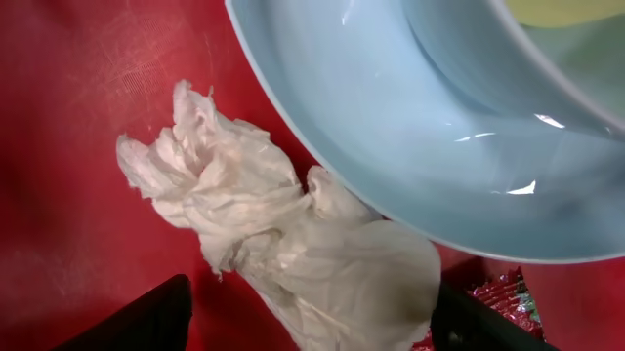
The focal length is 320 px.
the light blue plate near [392, 146] distance to camera: 0.099 metres.
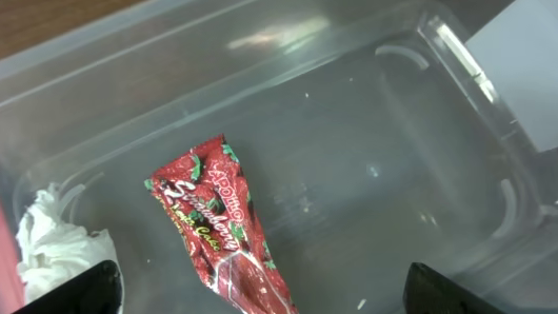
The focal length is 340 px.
the white tissue near [55, 249] distance to camera: 0.173 metres.
